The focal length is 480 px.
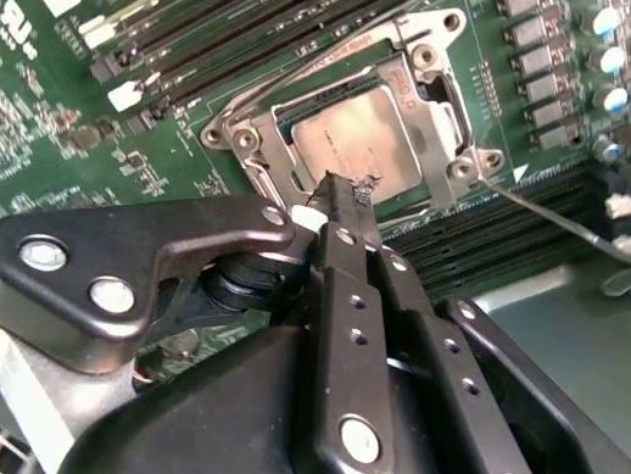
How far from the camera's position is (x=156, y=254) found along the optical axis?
82mm

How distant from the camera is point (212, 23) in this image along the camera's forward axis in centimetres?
15.9

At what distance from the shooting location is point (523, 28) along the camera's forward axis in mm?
160

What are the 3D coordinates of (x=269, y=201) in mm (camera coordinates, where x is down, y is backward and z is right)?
(-9, -116, -11)

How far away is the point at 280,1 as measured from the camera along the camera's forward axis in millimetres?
157

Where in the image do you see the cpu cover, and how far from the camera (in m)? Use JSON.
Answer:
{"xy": [264, 150], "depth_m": 0.180}

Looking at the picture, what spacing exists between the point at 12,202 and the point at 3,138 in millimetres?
28

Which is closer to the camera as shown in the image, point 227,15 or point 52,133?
point 227,15

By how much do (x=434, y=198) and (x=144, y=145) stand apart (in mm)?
112

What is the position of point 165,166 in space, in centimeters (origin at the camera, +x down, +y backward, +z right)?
(-2.8, -18.9, -6.0)

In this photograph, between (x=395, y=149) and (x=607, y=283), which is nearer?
(x=395, y=149)

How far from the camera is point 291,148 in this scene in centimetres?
17.9

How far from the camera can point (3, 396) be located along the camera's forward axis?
0.233 feet

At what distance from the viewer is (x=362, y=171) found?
18.3 cm

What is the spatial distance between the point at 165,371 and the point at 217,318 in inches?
6.27

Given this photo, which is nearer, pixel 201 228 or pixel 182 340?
pixel 201 228

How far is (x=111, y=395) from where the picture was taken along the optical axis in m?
0.067
